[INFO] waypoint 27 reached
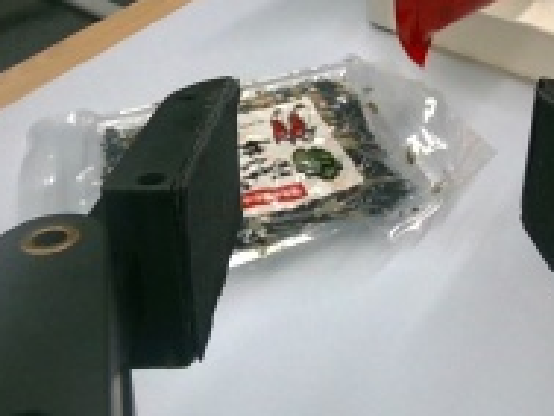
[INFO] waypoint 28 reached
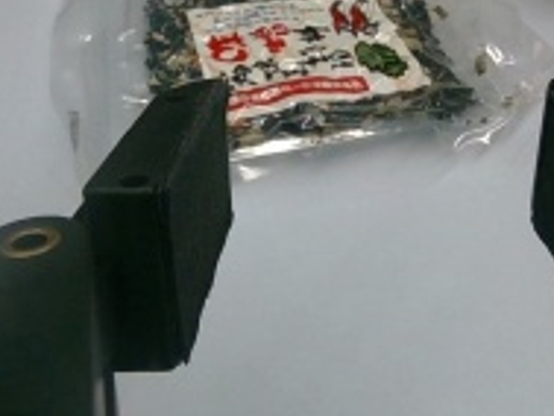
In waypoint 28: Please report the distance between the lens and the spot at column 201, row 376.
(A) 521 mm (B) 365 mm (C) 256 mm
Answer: (C) 256 mm
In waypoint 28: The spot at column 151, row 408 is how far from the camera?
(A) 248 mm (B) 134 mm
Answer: (A) 248 mm
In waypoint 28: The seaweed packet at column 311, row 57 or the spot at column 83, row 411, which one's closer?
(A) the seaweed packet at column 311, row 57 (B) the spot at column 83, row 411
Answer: (B) the spot at column 83, row 411
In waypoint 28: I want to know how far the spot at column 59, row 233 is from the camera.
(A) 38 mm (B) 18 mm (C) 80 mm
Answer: (C) 80 mm
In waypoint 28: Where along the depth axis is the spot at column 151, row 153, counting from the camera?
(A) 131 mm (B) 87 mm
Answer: (B) 87 mm
